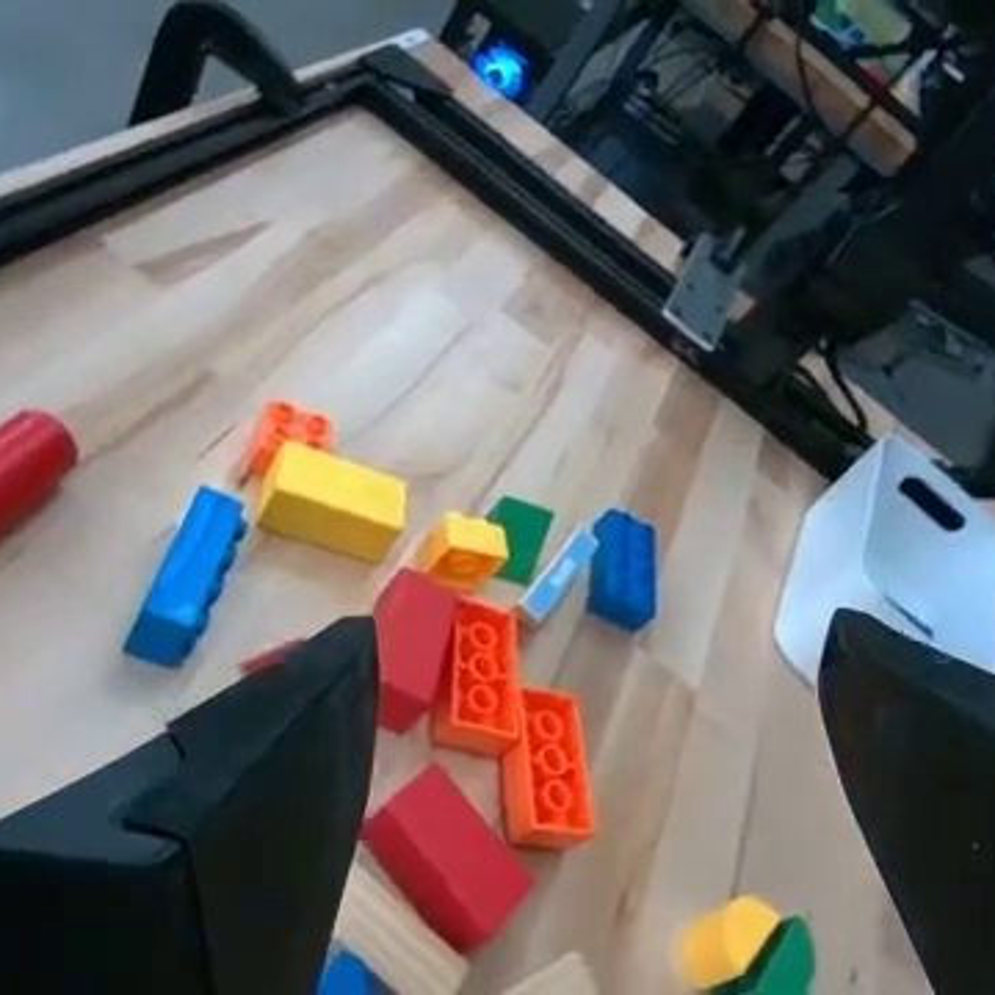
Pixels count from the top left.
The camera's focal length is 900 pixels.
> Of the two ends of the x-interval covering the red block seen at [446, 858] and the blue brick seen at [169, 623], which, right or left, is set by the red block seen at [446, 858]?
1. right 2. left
1
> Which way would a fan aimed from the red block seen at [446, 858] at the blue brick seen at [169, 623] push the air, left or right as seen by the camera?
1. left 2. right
1
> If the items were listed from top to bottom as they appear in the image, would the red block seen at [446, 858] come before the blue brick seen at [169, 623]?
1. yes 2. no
2
